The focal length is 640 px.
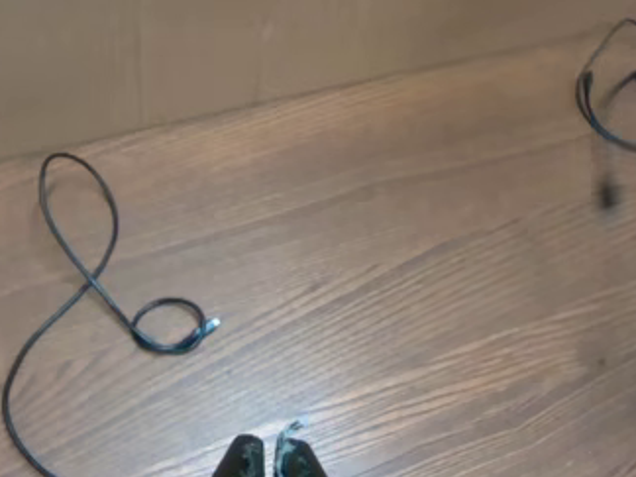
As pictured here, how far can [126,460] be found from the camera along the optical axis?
0.552 meters

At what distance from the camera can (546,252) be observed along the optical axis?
0.764 m

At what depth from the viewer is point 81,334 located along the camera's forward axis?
605 mm

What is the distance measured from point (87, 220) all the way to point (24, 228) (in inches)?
2.54

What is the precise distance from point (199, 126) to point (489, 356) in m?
0.425

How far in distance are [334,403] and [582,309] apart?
1.021 feet

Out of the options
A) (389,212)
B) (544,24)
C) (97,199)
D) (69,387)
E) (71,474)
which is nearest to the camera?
(71,474)

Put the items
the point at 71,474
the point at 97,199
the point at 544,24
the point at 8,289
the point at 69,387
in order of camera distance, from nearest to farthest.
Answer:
the point at 71,474
the point at 69,387
the point at 8,289
the point at 97,199
the point at 544,24

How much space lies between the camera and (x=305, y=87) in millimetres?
823

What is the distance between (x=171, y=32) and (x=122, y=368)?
13.54 inches

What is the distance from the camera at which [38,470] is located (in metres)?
0.533

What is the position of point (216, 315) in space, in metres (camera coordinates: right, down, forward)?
(-0.104, 0.077, 0.643)

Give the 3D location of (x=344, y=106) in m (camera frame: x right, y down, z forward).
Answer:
(0.033, -0.170, 0.832)

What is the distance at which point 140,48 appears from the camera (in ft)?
2.146

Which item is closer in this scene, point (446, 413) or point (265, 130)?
point (446, 413)

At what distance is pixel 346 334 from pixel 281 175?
0.690 ft

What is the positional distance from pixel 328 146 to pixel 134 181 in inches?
9.44

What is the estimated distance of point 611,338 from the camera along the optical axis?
0.717m

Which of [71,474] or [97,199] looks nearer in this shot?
[71,474]

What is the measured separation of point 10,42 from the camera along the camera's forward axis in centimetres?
58.0

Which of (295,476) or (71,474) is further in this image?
(71,474)

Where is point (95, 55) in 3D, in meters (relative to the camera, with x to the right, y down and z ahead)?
(-0.227, -0.186, 0.636)

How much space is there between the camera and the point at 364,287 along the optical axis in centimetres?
69.3
